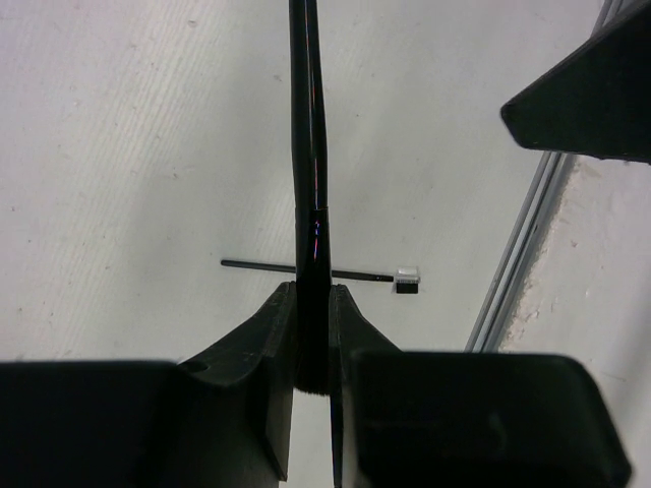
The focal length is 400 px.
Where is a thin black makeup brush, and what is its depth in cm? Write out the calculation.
Location: (308, 114)
Opposite edges: (295, 197), (327, 196)
Apparent span = √((327 - 295)² + (197 - 196)²) = 32 px
Real span ≈ 1.0 cm
Depth = focal length · real span / apparent span = 400 · 1.0 / 32 = 12.5 cm
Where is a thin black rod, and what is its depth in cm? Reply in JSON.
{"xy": [231, 263], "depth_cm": 29.3}
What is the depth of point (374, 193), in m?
0.329
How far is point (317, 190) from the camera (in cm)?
13.0
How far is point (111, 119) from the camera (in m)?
0.251
